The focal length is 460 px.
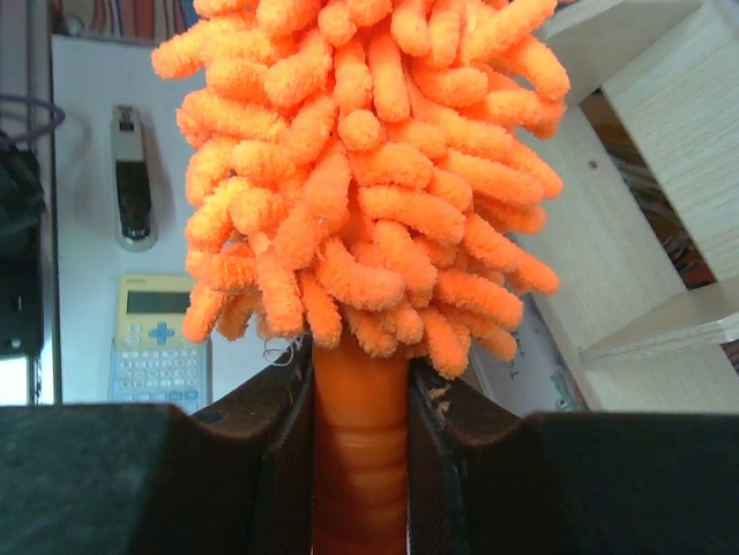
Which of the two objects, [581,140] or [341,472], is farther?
[581,140]

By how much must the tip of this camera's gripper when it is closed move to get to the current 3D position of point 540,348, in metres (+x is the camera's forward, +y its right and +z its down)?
(0.276, 0.163, 0.044)

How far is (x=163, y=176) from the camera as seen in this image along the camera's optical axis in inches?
19.26

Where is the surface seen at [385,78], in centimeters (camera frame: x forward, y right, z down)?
(8.6, 0.3, -3.8)

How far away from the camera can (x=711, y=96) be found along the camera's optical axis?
12.02 inches

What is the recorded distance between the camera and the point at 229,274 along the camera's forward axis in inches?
3.61

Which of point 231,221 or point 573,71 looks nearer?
point 231,221

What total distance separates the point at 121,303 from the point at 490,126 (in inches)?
16.23

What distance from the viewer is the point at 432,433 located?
0.230ft

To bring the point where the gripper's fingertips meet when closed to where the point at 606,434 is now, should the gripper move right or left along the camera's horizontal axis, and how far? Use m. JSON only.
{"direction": "right", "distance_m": 0.019}

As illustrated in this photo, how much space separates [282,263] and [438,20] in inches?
2.18

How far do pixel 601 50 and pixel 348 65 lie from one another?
0.938ft

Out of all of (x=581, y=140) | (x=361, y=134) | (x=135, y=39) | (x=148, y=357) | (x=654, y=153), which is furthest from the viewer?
(x=135, y=39)

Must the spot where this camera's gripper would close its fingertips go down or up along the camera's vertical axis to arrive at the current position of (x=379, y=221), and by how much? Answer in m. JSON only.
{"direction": "up", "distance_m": 0.030}

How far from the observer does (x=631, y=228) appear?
0.36 m

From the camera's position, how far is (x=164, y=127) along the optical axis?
0.51 meters

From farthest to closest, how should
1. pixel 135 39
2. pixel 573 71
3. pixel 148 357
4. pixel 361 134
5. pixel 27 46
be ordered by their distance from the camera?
pixel 135 39
pixel 27 46
pixel 148 357
pixel 573 71
pixel 361 134

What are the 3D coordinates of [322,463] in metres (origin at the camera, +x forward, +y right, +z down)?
(0.104, -0.010, 0.041)

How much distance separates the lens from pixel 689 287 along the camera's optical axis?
1.191 ft

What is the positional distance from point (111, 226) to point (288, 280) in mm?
436

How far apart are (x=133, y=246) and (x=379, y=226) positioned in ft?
1.40

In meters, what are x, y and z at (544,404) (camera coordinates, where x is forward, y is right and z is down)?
(0.404, 0.156, 0.108)

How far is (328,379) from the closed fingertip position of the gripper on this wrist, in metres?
0.05

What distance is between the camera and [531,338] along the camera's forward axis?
426mm

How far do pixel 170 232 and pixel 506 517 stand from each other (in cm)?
48.6

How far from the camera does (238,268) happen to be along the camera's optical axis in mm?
93

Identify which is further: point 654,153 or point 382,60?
point 654,153
